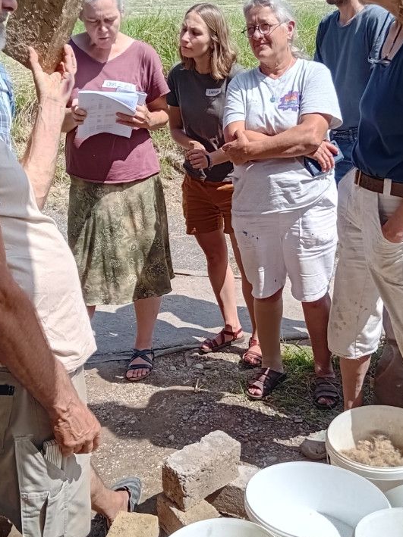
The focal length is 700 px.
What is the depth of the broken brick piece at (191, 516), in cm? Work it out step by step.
Endpoints: (156, 514), (220, 514)
Actual size ≈ 23.4 cm
Size in the image = 220 - 156 = 64 px
Depth = focal length * actual size / size in the image = 700 * 23.4 / 64 = 255.9 cm
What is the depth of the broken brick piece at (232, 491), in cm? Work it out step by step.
Endpoints: (242, 463), (230, 517)
Actual size ≈ 21.2 cm
Size in the image = sqrt((242 - 230)^2 + (517 - 463)^2) = 55 px
Depth = focal length * actual size / size in the image = 700 * 21.2 / 55 = 269.8 cm
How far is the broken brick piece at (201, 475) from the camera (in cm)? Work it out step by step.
Endpoints: (162, 492), (240, 444)
Actual size ≈ 33.9 cm
Size in the image = sqrt((240 - 162)^2 + (492 - 444)^2) = 92 px
Depth = focal length * actual size / size in the image = 700 * 33.9 / 92 = 257.9 cm
